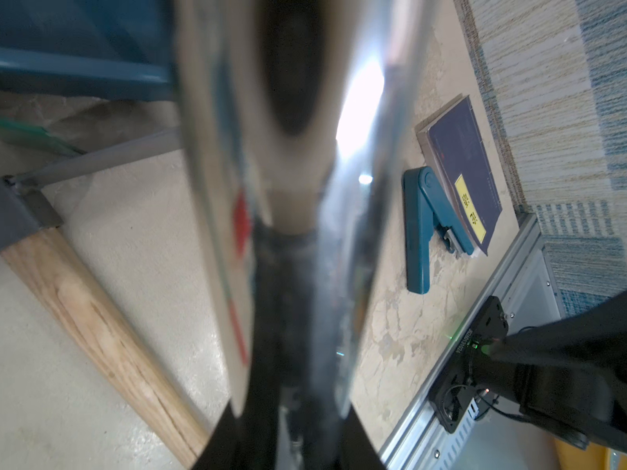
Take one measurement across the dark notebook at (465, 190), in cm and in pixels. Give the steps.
Actual size ≈ 19.6 cm
Edge pixels: (441, 110), (485, 253)
Size in pixels = √((485 − 441)² + (253 − 110)²) = 150 px
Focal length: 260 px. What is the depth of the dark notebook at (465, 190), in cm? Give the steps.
Depth = focal length × actual size ÷ size in pixels = 260 × 19.6 ÷ 150 = 34.0 cm
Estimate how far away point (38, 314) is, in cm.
16.4
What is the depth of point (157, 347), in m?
0.195
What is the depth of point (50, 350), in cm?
16.6
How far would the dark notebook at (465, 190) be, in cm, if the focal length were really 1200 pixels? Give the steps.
Depth = focal length × actual size ÷ size in pixels = 1200 × 19.6 ÷ 150 = 156.8 cm
